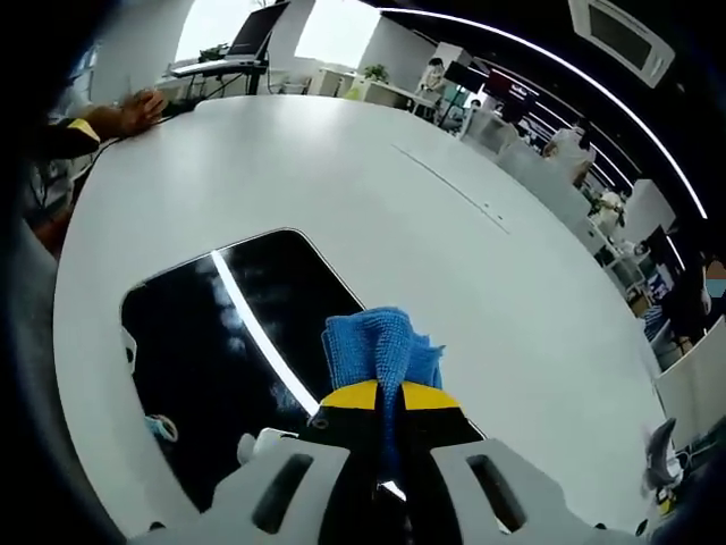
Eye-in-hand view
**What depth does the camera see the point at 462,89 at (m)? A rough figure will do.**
Around 2.64 metres.

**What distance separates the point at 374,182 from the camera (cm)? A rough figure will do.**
Around 30 centimetres.

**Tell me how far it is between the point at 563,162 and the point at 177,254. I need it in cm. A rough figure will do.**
Around 241 centimetres.

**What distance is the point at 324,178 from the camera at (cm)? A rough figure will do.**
Around 26 centimetres.

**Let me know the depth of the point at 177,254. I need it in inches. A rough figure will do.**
Around 5 inches.

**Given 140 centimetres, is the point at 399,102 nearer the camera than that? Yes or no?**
No.

